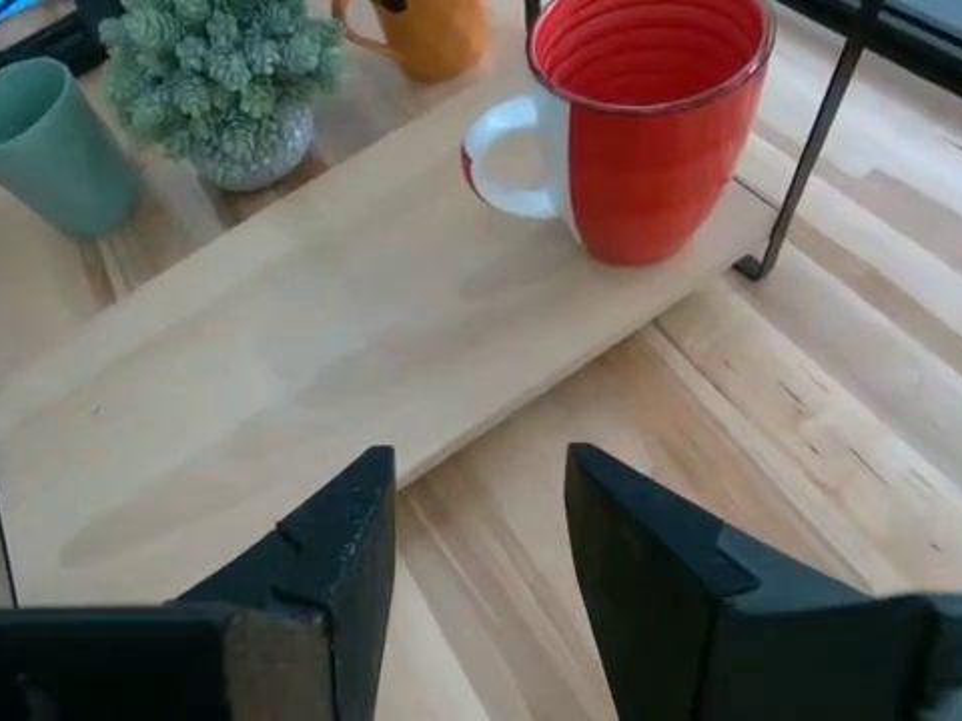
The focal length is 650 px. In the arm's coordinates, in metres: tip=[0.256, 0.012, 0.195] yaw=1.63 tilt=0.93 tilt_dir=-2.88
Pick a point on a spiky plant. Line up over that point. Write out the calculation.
Spiky plant: pixel (217, 61)
Spot straight below the gripper: (573, 647)
Offset right in the image ~ -0.154 m
Offset up in the image ~ 0.292 m
Image right, in the arm's axes = (cos(yaw), sin(yaw)) = (cos(1.63), sin(1.63)) = (-0.059, 0.998)
Image up, in the arm's axes = (-sin(yaw), cos(yaw)) = (-0.998, -0.059)
Move = offset right * image right + offset up * image up = -0.154 * (-0.059, 0.998) + 0.292 * (-0.998, -0.059) = (-0.282, -0.171) m
Target = tip + move = (0.256, 0.012) + (-0.282, -0.171) = (-0.026, -0.159) m
Distance to move = sqrt((-0.282)**2 + (-0.171)**2) = 0.330 m
Lined up before the move (within 0.02 m)? 0.330 >= 0.02, so no
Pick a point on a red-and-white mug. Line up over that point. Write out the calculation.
Red-and-white mug: pixel (648, 69)
Spot straight below the gripper: (573, 647)
Offset right in the image ~ 0.064 m
Offset up in the image ~ 0.214 m
Image right, in the arm's axes = (cos(yaw), sin(yaw)) = (cos(1.63), sin(1.63)) = (-0.059, 0.998)
Image up, in the arm's axes = (-sin(yaw), cos(yaw)) = (-0.998, -0.059)
Move = offset right * image right + offset up * image up = 0.064 * (-0.059, 0.998) + 0.214 * (-0.998, -0.059) = (-0.217, 0.051) m
Target = tip + move = (0.256, 0.012) + (-0.217, 0.051) = (0.039, 0.063) m
Distance to move = sqrt((-0.217)**2 + 0.051**2) = 0.223 m
Lined up before the move (within 0.02 m)? 0.223 >= 0.02, so no
